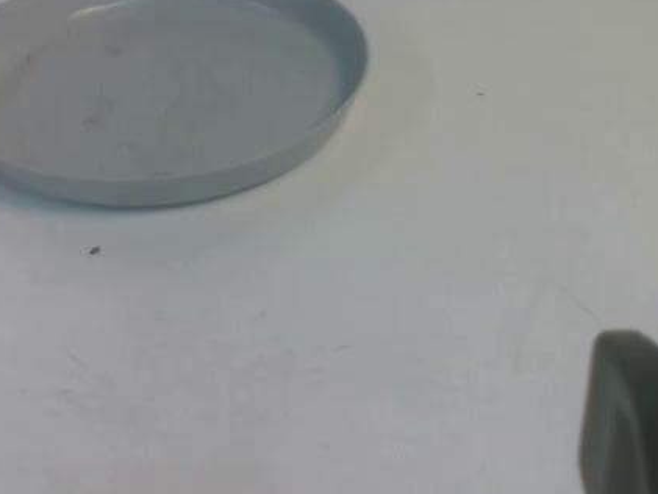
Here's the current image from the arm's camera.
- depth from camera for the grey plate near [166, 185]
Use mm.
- 344 mm.
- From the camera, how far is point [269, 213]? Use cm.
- 35.3 cm.
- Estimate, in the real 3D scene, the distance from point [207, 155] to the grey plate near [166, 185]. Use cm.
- 3.8 cm.
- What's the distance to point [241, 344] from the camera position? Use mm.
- 305 mm.
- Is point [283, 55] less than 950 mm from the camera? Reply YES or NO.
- YES.
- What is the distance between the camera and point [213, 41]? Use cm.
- 44.5 cm.
